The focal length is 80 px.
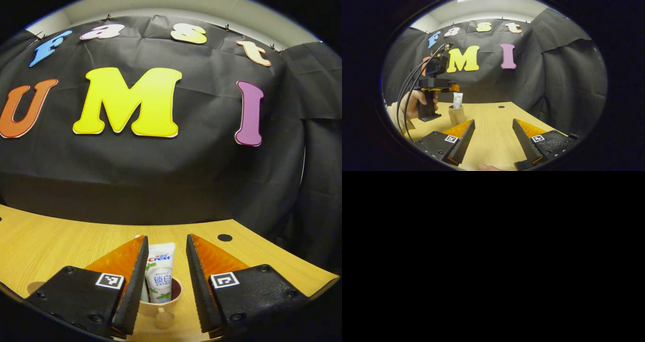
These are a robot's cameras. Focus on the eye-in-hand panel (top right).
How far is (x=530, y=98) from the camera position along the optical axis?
0.737m

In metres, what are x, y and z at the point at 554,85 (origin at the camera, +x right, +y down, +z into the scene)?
(0.600, -0.025, 0.570)

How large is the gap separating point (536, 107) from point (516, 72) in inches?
19.94

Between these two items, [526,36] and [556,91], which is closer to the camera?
[556,91]

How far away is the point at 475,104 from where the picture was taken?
66.8 cm

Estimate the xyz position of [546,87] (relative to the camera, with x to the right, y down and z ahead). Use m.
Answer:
(0.568, -0.002, 0.682)

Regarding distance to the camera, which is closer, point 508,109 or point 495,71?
point 508,109

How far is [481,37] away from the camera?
0.702 m

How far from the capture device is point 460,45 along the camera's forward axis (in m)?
0.687

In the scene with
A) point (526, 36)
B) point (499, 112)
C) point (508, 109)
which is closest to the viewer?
point (499, 112)

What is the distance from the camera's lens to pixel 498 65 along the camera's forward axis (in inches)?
27.30

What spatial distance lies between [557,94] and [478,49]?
3.159 feet

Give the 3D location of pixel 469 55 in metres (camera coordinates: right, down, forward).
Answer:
(-0.263, -0.376, 0.691)

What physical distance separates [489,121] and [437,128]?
25.7cm

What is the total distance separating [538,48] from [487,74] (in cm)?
70.6

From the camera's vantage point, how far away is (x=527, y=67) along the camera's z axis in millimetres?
712

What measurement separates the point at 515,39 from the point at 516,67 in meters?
0.400

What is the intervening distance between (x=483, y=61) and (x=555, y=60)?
73.5cm

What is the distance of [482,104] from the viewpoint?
66.6 cm

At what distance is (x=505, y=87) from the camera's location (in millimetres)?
728

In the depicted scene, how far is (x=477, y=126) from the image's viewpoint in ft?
0.946

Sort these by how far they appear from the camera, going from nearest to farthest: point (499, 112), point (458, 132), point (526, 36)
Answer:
point (458, 132), point (499, 112), point (526, 36)

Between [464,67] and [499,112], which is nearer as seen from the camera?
[499,112]
